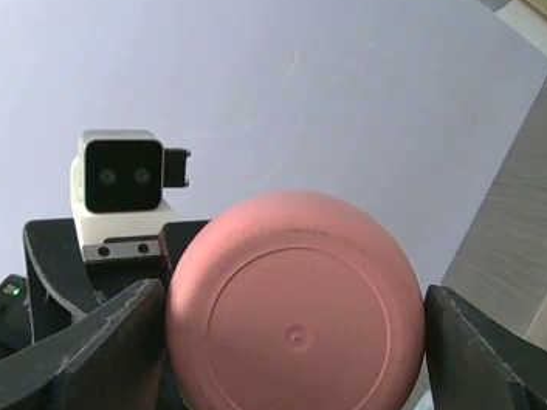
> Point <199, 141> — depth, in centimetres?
approximately 75 centimetres
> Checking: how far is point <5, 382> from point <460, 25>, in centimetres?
approximately 78 centimetres
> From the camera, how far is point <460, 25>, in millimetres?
approximately 764 millimetres
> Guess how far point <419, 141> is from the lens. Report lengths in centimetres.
approximately 78 centimetres
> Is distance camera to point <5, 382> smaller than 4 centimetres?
no
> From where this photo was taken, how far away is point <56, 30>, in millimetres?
approximately 721 millimetres
